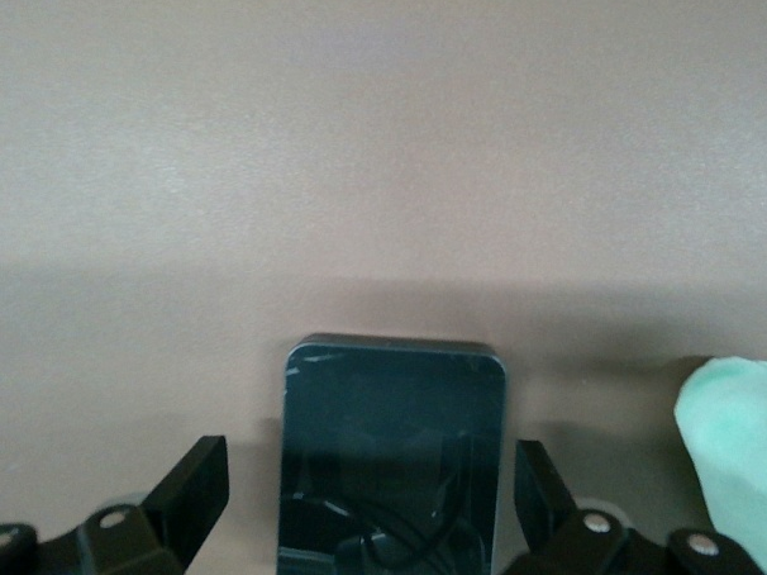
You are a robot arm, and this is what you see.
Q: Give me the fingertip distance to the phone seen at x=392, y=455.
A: 0.007 m
